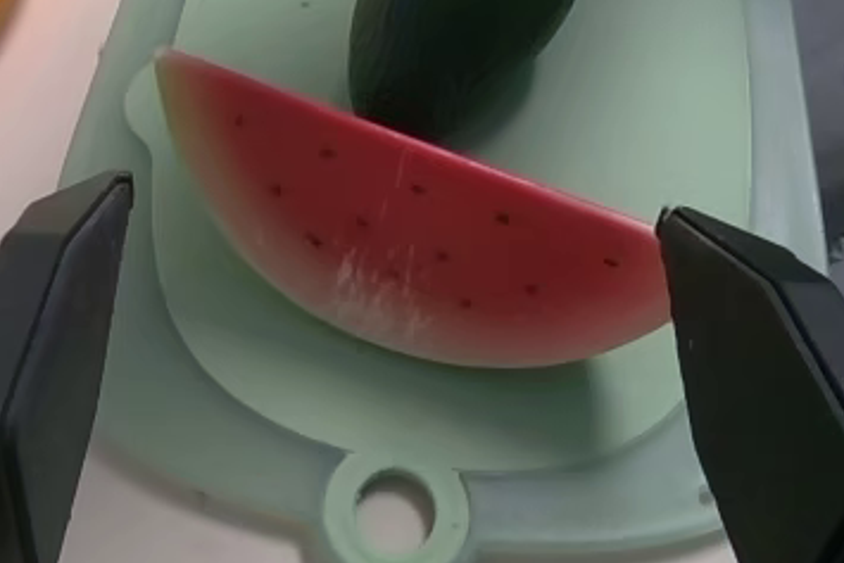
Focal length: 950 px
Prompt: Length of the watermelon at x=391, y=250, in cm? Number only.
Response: 11.0

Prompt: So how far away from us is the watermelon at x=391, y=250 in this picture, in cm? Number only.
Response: 21.1

